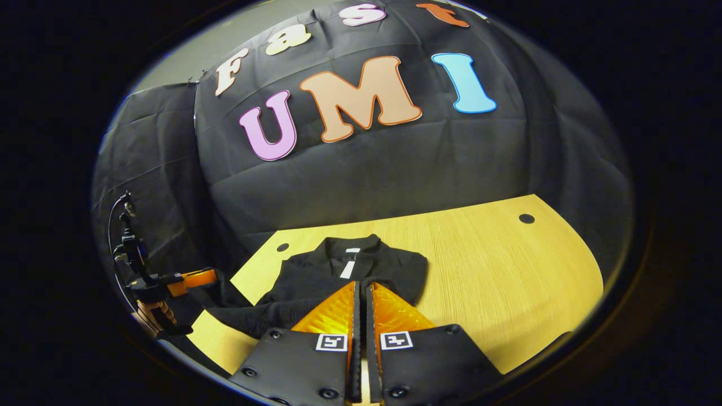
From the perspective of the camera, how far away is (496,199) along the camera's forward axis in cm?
54.4

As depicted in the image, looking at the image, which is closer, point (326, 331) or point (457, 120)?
point (326, 331)

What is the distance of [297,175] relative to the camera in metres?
0.70

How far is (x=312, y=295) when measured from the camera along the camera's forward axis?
1.342 ft

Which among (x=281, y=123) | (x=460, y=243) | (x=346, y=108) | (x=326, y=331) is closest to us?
(x=326, y=331)

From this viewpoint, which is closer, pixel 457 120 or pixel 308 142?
pixel 457 120

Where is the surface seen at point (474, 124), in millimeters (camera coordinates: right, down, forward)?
(383, -355, 443)

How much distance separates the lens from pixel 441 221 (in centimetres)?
54.8

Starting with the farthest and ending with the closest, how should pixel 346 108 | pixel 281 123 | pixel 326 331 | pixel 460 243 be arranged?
pixel 281 123 > pixel 346 108 > pixel 460 243 > pixel 326 331

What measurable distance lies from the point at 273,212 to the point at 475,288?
2.780 feet

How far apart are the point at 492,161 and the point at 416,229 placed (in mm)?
385

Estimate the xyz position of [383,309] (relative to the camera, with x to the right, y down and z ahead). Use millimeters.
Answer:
(16, 61, 101)

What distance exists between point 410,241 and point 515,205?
416 millimetres

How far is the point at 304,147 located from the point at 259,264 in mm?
525

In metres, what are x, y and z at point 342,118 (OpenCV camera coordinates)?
(-0.051, -0.391, 0.538)

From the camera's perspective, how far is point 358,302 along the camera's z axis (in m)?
0.11

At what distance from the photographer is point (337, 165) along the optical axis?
64.0 cm

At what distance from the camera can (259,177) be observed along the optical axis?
737 mm

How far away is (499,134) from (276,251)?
95.8 cm

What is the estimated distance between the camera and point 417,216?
62.3 cm

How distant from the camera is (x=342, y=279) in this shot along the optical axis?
0.44 meters

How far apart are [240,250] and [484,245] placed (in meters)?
1.26

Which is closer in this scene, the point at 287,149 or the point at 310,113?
the point at 310,113
